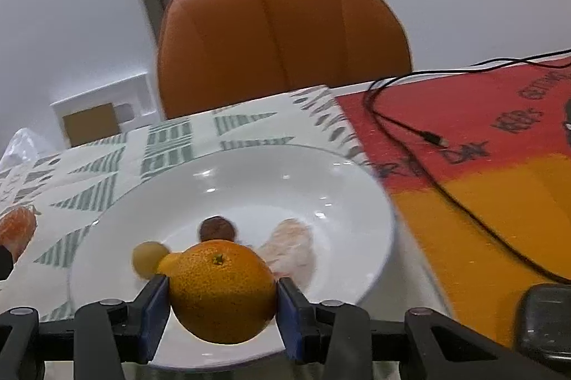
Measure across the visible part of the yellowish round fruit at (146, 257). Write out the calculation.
Physical size ≈ 2.5 cm
Edges: (136, 272), (157, 242)
Size in pixels = √((157 − 136)² + (272 − 242)²) = 37 px
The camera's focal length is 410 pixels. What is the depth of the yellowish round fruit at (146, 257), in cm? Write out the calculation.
Depth = focal length × physical size ÷ size in pixels = 410 × 2.5 ÷ 37 = 27.7 cm
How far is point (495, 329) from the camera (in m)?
0.182
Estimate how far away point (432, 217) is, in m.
0.273
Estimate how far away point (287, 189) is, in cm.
30.6
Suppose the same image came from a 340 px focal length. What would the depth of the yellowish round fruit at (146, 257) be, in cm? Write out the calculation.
Depth = focal length × physical size ÷ size in pixels = 340 × 2.5 ÷ 37 = 23.0 cm
